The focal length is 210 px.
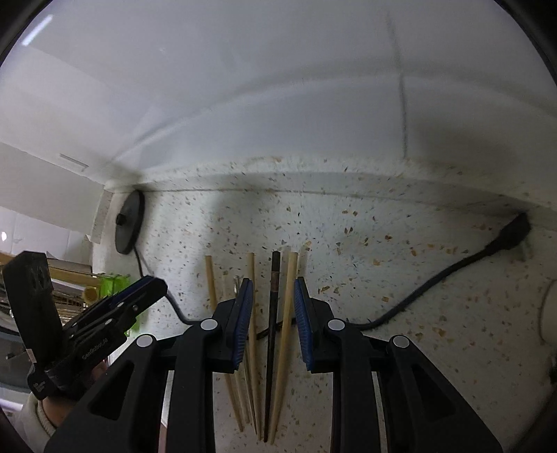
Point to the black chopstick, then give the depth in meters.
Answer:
(273, 321), 0.200 meters

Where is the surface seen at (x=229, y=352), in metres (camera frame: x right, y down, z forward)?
(-0.016, 0.043, 0.068)

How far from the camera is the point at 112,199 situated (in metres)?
0.594

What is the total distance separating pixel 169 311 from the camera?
11.54 inches

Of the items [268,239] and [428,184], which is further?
[268,239]

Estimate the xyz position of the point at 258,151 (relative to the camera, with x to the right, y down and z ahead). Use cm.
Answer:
(-1.4, -7.6, 18.8)

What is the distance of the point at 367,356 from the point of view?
0.059 metres

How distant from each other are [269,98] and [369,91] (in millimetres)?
60

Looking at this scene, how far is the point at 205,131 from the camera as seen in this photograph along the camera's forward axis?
16.7 centimetres

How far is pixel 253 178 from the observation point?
22.1cm

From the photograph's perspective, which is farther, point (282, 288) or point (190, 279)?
point (190, 279)

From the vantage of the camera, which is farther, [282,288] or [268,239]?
[268,239]

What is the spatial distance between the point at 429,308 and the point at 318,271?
10.9cm

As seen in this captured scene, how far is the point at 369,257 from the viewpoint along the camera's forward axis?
0.175 meters

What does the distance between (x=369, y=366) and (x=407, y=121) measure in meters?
0.124

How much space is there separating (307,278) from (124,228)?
44.8cm

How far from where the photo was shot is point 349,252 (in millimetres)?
185

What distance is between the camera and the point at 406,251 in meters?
0.159
